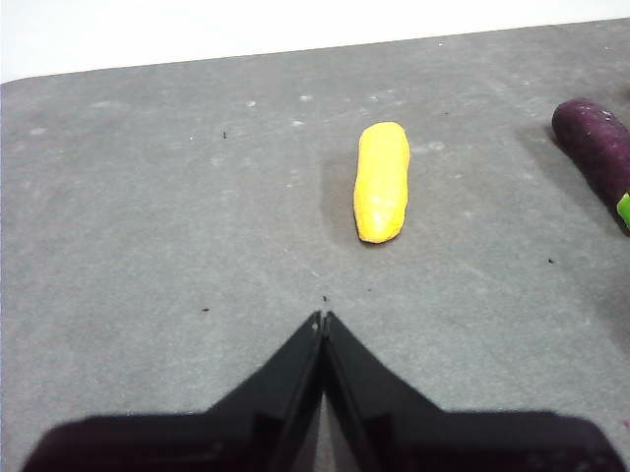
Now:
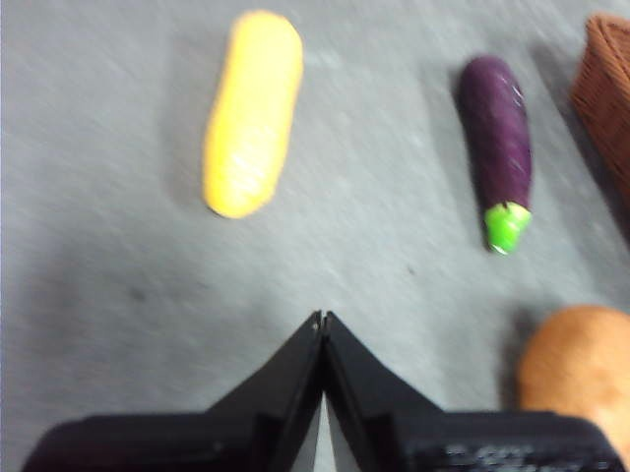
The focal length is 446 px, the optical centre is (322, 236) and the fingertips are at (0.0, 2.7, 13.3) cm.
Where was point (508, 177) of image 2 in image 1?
[621, 170]
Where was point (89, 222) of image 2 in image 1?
[287, 264]
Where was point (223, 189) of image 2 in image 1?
[367, 219]
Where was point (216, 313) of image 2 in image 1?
[383, 305]
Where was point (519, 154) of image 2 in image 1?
[623, 150]
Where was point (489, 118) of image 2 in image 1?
[586, 138]
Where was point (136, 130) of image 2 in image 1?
[307, 212]
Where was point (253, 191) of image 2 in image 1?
[388, 217]
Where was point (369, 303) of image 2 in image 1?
[516, 288]
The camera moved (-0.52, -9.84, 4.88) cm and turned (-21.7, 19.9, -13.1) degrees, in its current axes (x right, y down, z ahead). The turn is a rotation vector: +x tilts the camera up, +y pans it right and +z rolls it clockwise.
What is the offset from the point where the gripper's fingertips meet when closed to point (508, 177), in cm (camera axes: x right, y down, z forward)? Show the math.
Same point in image 1: (621, 170)
Lens distortion: small
With the camera's turn undone = (621, 170) rotated by (21.7, -19.9, 13.1) degrees = (475, 58)
Disparity in y = 58 - 177 = -119 px
Pixels from centre = 58 - 236 = -178 px
Depth = (focal length * move down - pixels from centre * move ahead) / disparity = (446 * (-9.84) - (-178) * 4.88) / (-119) = (-4388.64 - (-868.64)) / (-119) = -3520 / (-119) = 29.6 cm
Right of the camera = (x - centre x) * depth / focal length = (508 - 322) * 29.6 / 446 = 12.3 cm
Down from the camera = (y - centre y) * depth / focal length = (177 - 236) * 29.6 / 446 = -3.9 cm
Offset = (right, down, depth) - fingertips = (12.3, -3.9, 29.6) - (0.0, 2.7, 13.3) = (12.3, -6.6, 16.3) cm
If I closed now, would that point be between the fingertips? no
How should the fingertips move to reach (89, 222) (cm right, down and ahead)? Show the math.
Same point in image 1: (287, 264)
Lens distortion: small
With the camera's turn undone = (287, 264) rotated by (21.7, -19.9, 13.1) degrees = (127, 53)
Disparity in y = 53 - 222 = -169 px
Pixels from centre = 53 - 236 = -183 px
Depth = (focal length * move down - pixels from centre * move ahead) / disparity = (446 * (-9.84) - (-183) * 4.88) / (-169) = (-4388.64 - (-893.04)) / (-169) = -3495.6 / (-169) = 20.7 cm
Right of the camera = (x - centre x) * depth / focal length = (89 - 322) * 20.7 / 446 = -10.8 cm
Down from the camera = (y - centre y) * depth / focal length = (222 - 236) * 20.7 / 446 = -0.6 cm
Offset = (right, down, depth) - fingertips = (-10.8, -0.6, 20.7) - (0.0, 2.7, 13.3) = (-10.8, -3.3, 7.4) cm
If I closed now, would that point be between the fingertips? no
